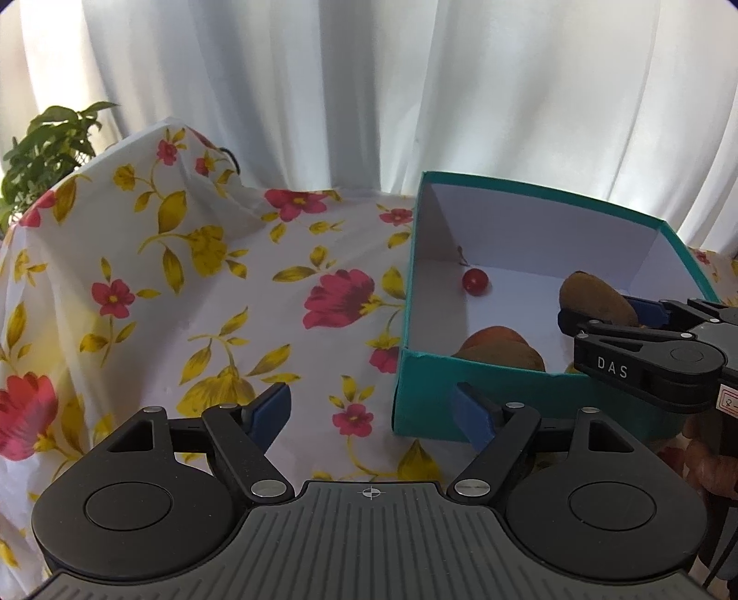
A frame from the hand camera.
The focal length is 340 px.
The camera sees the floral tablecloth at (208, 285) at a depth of 35 cm.
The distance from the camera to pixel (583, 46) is 27 cm.
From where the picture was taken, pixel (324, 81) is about 34 cm away.
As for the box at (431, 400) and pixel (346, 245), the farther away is pixel (346, 245).
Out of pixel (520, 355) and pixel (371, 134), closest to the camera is pixel (520, 355).
